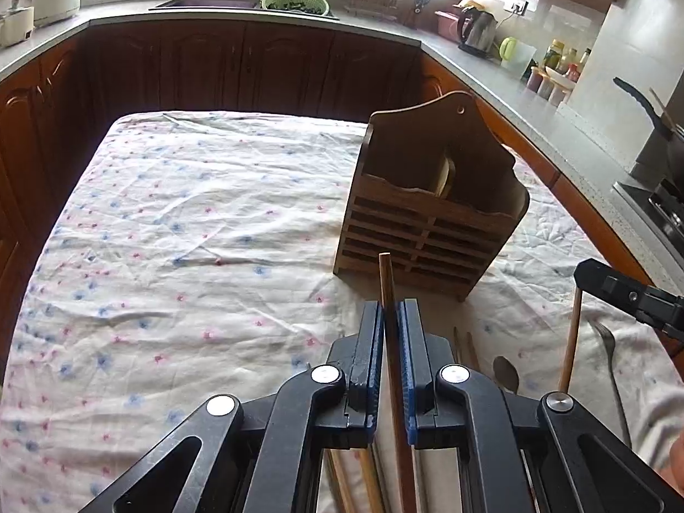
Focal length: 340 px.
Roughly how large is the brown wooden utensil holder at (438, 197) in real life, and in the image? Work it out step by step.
Physical size: about 18.8 cm
Edges: (419, 286), (462, 91)
Apparent size = sqrt((462 - 419)^2 + (286 - 91)^2) = 200 px
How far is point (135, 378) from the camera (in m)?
0.185
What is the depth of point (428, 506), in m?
0.181
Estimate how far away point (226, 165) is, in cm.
40.2
